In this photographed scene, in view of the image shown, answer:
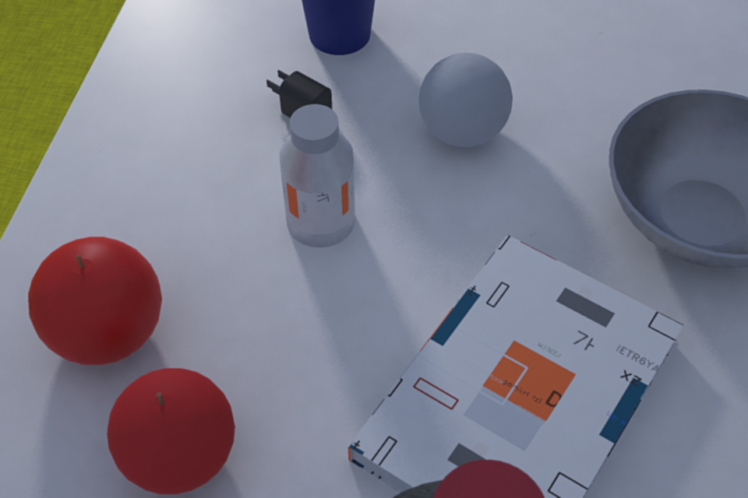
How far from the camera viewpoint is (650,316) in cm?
64.1

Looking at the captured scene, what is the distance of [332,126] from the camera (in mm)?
629

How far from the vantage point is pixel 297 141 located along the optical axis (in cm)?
62.9

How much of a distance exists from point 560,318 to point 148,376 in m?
0.253

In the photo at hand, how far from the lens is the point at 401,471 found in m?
0.580

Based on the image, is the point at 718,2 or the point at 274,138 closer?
the point at 274,138

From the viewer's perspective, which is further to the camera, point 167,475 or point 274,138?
point 274,138

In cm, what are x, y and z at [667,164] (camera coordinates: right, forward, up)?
(20.8, 72.9, 6.0)

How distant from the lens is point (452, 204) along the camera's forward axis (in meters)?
0.719

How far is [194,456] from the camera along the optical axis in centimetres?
55.1

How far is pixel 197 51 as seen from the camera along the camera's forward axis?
810 mm

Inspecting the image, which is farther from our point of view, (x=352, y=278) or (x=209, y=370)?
(x=352, y=278)

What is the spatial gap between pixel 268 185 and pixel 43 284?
0.616 feet

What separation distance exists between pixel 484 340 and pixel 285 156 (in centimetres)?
16.9

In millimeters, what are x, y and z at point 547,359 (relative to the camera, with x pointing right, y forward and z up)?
(105, 622, -67)

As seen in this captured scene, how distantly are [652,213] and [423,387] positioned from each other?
21.7cm

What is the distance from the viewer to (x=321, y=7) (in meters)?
0.765
